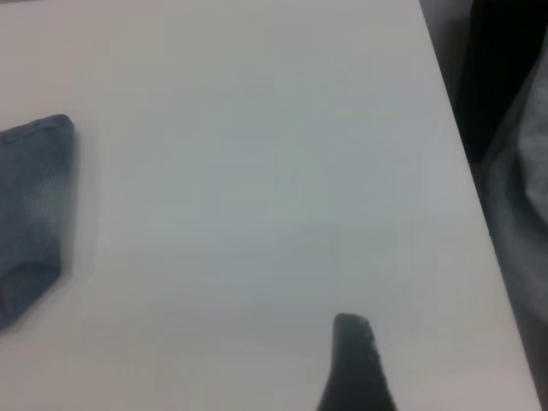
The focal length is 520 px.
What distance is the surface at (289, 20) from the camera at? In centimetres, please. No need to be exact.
about 55 centimetres

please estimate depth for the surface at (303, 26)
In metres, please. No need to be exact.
about 0.54 metres

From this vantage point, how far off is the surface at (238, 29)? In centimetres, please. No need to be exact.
about 55 centimetres

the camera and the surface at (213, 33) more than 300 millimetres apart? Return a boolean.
true

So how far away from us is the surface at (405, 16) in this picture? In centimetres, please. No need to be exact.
about 54 centimetres

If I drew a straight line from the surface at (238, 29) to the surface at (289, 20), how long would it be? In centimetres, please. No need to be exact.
about 5 centimetres

